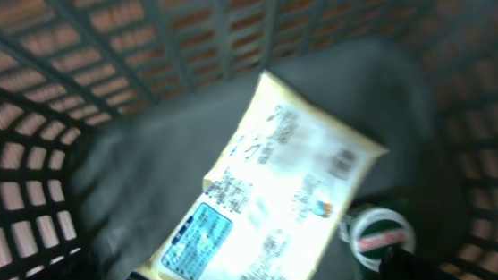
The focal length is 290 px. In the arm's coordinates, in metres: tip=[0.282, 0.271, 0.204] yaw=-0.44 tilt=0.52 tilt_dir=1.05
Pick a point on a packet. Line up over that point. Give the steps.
Packet: pixel (232, 267)
Where the gripper would land: (229, 212)
Error right in the picture ≈ 0.002 m
Error up in the picture ≈ -0.044 m
Picture right, in the arm's axes = (cos(yaw), sin(yaw)) = (cos(-0.44), sin(-0.44)) = (0.905, -0.426)
Picture up, in the arm's axes = (-sin(yaw), cos(yaw)) = (0.426, 0.905)
Move = error right * picture right + error up * picture up = 0.002 * (0.905, -0.426) + (-0.044) * (0.426, 0.905) = (-0.017, -0.041) m
Goal = tip + move = (0.282, 0.271) + (-0.017, -0.041) = (0.265, 0.230) m
Length of the move = sqrt((-0.017)^2 + (-0.041)^2) = 0.044 m
Already lined up (within 0.02 m)? 0.044 >= 0.02, so no
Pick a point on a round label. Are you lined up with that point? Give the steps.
Round label: pixel (381, 229)
Where the gripper would land: (229, 212)
Error right in the picture ≈ 0.137 m
Error up in the picture ≈ -0.015 m
Picture right, in the arm's axes = (cos(yaw), sin(yaw)) = (cos(-0.44), sin(-0.44)) = (0.905, -0.426)
Picture up, in the arm's axes = (-sin(yaw), cos(yaw)) = (0.426, 0.905)
Move = error right * picture right + error up * picture up = 0.137 * (0.905, -0.426) + (-0.015) * (0.426, 0.905) = (0.118, -0.072) m
Goal = tip + move = (0.282, 0.271) + (0.118, -0.072) = (0.400, 0.199) m
Length of the move = sqrt(0.118^2 + (-0.072)^2) = 0.138 m
Lined up (within 0.02 m)? 0.138 >= 0.02, so no
